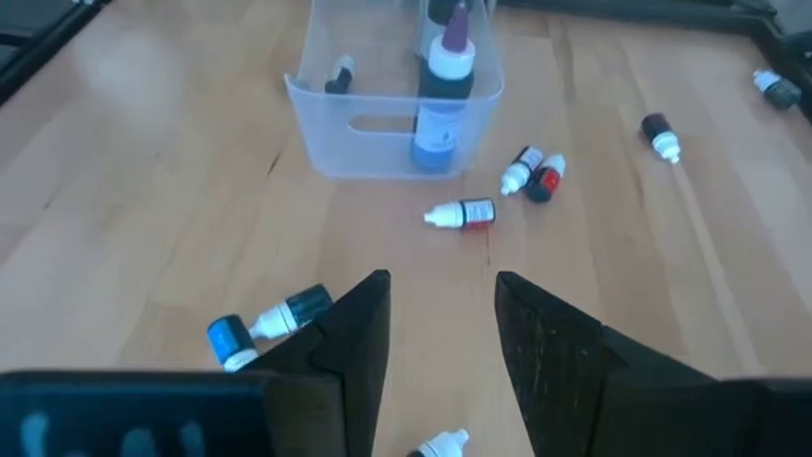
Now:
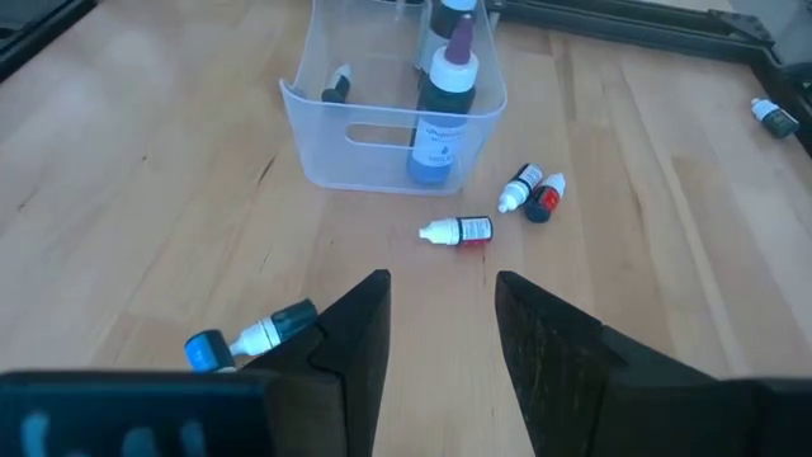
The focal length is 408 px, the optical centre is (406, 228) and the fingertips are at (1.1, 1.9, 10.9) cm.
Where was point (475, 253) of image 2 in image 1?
[479, 234]
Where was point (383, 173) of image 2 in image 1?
[388, 160]
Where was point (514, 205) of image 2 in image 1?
[516, 187]
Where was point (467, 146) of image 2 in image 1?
[467, 131]
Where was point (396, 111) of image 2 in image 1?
[397, 99]
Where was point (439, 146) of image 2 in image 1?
[441, 132]
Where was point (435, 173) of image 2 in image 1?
[438, 158]
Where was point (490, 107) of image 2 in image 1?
[489, 91]
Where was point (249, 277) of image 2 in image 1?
[263, 265]
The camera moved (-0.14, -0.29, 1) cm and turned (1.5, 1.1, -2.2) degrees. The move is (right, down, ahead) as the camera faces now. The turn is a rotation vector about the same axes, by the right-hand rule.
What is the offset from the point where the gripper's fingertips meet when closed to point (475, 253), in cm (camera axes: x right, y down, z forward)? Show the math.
Match in image 1: (479, 234)
Lens distortion: small
Without the rotation = (479, 234) rotated by (-1.5, -1.1, 2.2) degrees = (471, 247)
Parallax in y = 247 - 253 = -6 px, too small to triangulate
Estimated depth ~ 27.9 cm
Right of the camera = (x - centre x) * depth / focal length = (475 - 406) * 27.9 / 408 = 4.7 cm
Down from the camera = (y - centre y) * depth / focal length = (253 - 228) * 27.9 / 408 = 1.7 cm
Offset = (right, down, depth) - fingertips = (4.7, 1.7, 27.9) - (1.1, 1.9, 10.9) = (3.6, -0.2, 17.0) cm
Between the fingers? no
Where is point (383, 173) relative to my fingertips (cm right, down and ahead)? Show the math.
Match in image 1: (388, 160)
Lens distortion: small
Without the rotation = (388, 160) rotated by (-1.5, -1.1, 2.2) degrees = (383, 170)
Parallax in y = 170 - 173 = -3 px, too small to triangulate
Estimated depth ~ 28.4 cm
Right of the camera = (x - centre x) * depth / focal length = (383 - 406) * 28.4 / 408 = -1.6 cm
Down from the camera = (y - centre y) * depth / focal length = (173 - 228) * 28.4 / 408 = -3.8 cm
Offset = (right, down, depth) - fingertips = (-1.6, -3.8, 28.4) - (1.1, 1.9, 10.9) = (-2.7, -5.7, 17.5) cm
Between the fingers? no
